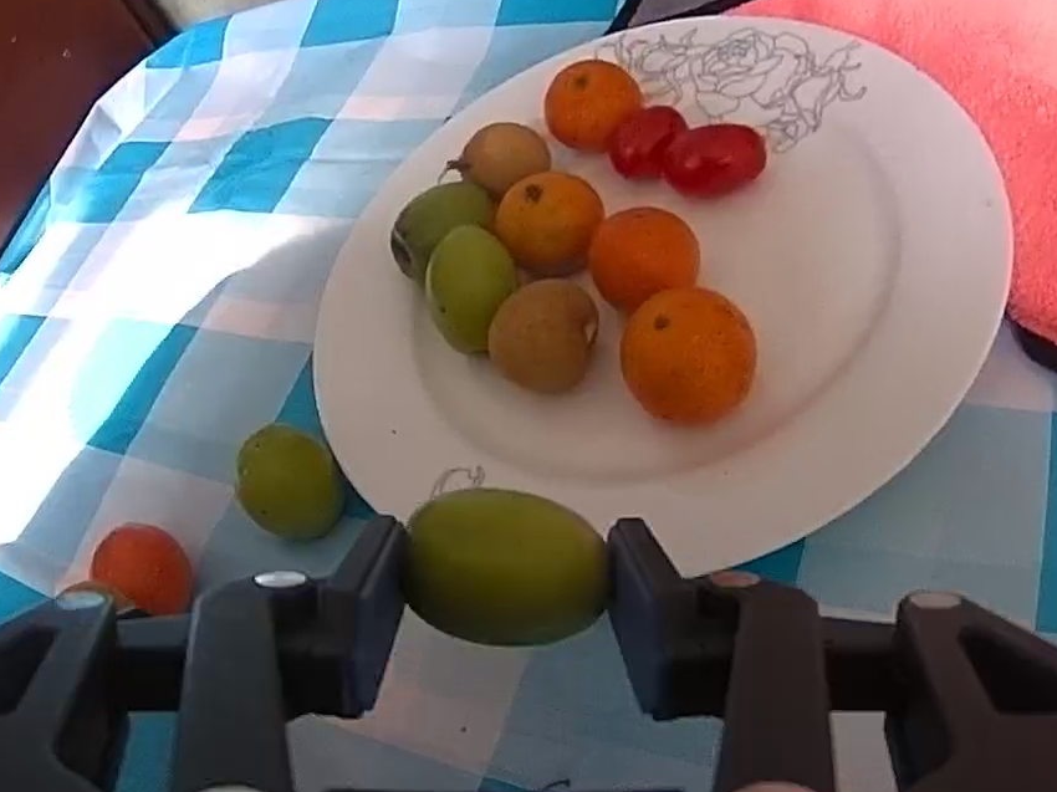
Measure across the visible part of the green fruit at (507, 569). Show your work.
Physical span: about 2.3 cm
Opposite edges: (504, 645), (511, 491)
Span in the image = sqrt((511 - 504)^2 + (645 - 491)^2) = 154 px
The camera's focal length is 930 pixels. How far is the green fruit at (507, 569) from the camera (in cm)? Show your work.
Depth = focal length * physical span / span in the image = 930 * 2.3 / 154 = 13.9 cm
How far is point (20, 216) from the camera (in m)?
0.450
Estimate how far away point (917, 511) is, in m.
0.197
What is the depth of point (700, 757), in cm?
18.0
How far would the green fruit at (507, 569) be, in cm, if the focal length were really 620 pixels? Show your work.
Depth = focal length * physical span / span in the image = 620 * 2.3 / 154 = 9.3 cm
